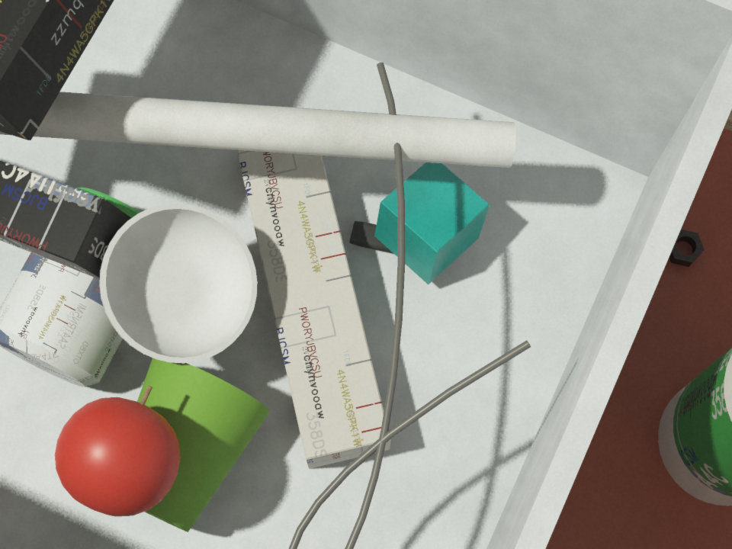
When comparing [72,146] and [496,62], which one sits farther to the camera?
[72,146]

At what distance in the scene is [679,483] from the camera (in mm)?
770

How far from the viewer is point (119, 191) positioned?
821mm

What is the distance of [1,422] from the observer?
2.564 ft

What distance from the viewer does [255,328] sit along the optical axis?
0.797 metres

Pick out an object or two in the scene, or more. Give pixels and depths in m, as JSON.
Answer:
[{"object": "cup", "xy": [200, 433], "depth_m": 0.713}, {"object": "block", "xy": [432, 219], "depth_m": 0.759}]

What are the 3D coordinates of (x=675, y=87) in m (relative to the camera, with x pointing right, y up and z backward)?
(0.165, 0.100, -0.705)

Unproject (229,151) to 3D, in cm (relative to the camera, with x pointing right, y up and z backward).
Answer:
(-8.5, 7.7, -82.8)

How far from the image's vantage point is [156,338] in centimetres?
72.8

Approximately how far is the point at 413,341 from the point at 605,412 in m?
0.121

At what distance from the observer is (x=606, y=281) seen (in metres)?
0.762

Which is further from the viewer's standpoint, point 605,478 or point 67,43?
point 605,478

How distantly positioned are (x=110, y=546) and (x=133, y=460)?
131 mm

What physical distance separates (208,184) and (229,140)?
0.399 feet

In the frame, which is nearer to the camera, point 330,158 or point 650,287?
point 650,287

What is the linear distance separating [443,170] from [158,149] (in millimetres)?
185

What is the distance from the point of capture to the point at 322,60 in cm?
84.5

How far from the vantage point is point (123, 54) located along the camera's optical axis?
84.7 cm
